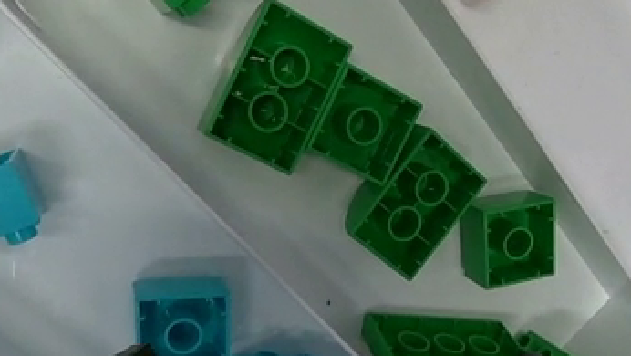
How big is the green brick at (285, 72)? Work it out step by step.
Actual size ≈ 4.7 cm
Edge pixels: (246, 152), (311, 22)
Apparent size = √((311 - 246)² + (152 - 22)²) = 145 px
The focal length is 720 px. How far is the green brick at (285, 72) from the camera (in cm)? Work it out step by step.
Depth = focal length × actual size / apparent size = 720 × 4.7 / 145 = 23.3 cm
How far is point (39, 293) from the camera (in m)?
0.246
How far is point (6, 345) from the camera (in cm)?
23.9
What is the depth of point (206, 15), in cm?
23.7
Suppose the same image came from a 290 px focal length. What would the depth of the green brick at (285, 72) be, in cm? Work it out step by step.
Depth = focal length × actual size / apparent size = 290 × 4.7 / 145 = 9.4 cm
